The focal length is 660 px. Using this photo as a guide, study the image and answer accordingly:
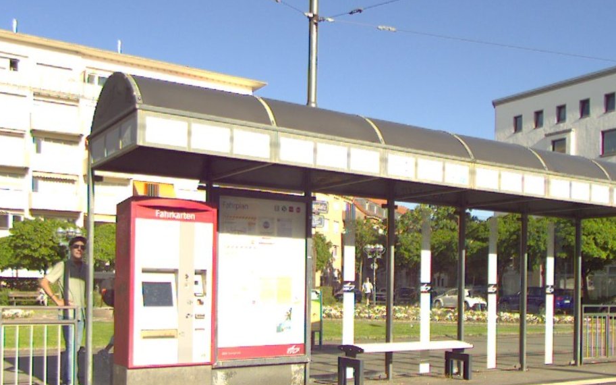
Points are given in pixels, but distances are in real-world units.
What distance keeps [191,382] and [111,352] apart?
2.76 ft

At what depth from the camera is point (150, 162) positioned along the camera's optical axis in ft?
22.5

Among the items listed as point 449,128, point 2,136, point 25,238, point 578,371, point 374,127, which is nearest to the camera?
point 374,127

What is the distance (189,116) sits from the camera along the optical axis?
569 centimetres

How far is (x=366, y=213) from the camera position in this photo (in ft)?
238

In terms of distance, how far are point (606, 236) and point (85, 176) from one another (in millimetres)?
39920

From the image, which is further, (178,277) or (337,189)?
(337,189)

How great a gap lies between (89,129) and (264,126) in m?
1.67

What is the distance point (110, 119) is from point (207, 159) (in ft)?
4.67

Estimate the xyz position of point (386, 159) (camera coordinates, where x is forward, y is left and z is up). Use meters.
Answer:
(6.86, -0.77, 0.31)

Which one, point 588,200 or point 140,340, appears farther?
point 588,200

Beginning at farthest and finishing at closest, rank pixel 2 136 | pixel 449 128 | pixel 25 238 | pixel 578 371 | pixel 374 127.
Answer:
pixel 2 136 → pixel 25 238 → pixel 578 371 → pixel 449 128 → pixel 374 127

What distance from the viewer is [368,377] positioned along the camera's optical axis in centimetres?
812

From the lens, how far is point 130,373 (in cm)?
597

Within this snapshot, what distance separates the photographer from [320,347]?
13.3 m

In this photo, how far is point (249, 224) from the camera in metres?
7.36

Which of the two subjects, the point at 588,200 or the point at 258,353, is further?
the point at 588,200

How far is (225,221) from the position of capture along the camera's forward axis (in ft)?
23.8

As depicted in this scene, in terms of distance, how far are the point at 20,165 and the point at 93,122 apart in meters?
45.3

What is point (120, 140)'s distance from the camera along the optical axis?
5516 millimetres

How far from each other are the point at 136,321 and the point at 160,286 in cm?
47

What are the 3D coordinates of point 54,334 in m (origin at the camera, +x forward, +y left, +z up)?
(6.05, 2.41, -1.28)

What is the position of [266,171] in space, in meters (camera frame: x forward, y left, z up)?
(7.71, 0.48, 0.23)
